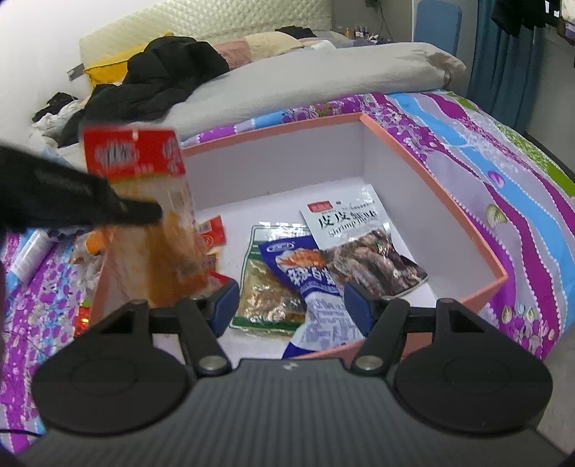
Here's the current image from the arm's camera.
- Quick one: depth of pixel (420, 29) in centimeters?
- around 126.5 centimeters
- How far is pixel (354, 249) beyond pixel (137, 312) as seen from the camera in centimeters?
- around 23.9 centimeters
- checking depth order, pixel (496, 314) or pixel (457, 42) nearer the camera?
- pixel (496, 314)
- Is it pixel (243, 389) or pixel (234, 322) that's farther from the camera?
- pixel (234, 322)
